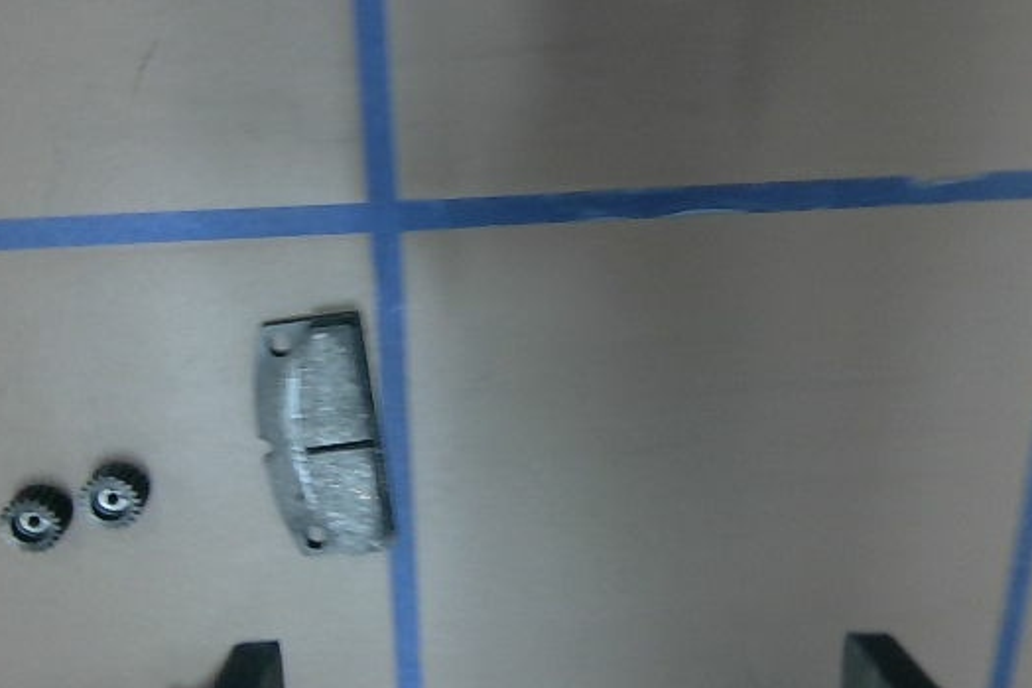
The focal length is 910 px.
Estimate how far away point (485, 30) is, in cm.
28.3
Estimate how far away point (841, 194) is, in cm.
30.6
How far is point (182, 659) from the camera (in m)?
0.349
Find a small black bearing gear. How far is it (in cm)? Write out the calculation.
Location: (36, 517)
Edges: (16, 546), (56, 486)
Apparent size = √((56 - 16)² + (546 - 486)²) = 72 px
True size ≈ 2.4 cm
Distance from the camera = focal length · true size / apparent size = 910 · 2.4 / 72 = 30.3 cm
